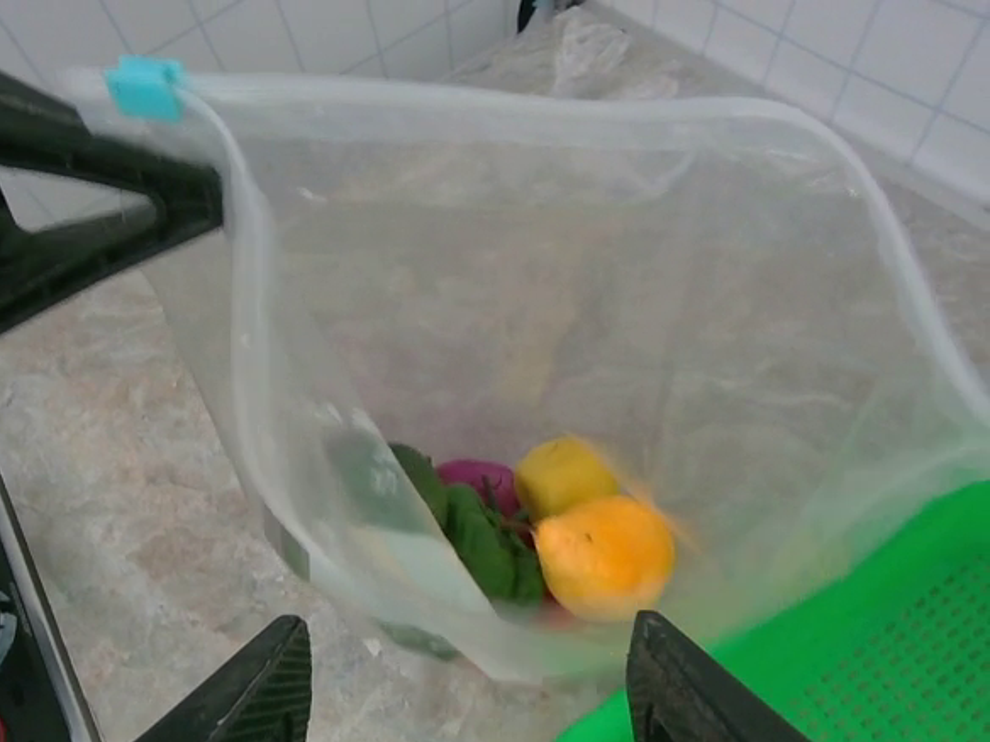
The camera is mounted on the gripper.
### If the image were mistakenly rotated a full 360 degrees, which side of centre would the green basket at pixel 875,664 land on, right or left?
right

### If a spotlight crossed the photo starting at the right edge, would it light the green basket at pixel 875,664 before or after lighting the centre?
before

